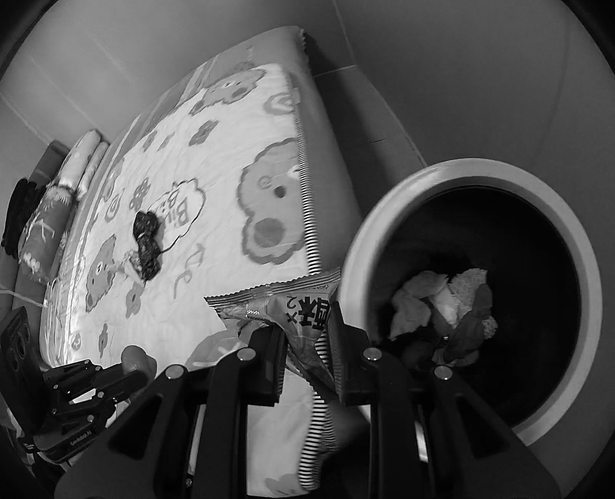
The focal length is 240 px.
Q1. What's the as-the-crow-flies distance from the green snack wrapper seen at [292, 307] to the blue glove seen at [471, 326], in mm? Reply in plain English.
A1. I get 312 mm.

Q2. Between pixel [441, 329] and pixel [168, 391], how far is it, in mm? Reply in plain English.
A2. About 361 mm apart.

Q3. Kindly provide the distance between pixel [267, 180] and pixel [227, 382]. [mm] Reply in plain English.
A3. approx 271 mm

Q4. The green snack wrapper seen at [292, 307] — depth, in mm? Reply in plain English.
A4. The green snack wrapper seen at [292, 307] sits about 109 mm away.

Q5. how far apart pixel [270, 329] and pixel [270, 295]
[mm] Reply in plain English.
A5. About 21 mm.

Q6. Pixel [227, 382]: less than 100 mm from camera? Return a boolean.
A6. True

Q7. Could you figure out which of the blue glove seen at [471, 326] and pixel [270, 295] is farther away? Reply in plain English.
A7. The blue glove seen at [471, 326] is further away.

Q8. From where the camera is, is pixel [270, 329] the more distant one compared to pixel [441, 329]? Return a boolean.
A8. False

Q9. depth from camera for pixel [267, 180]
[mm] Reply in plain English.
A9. Maybe 297 mm.

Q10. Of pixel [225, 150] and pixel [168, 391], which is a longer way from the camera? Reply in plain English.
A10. That would be pixel [225, 150].

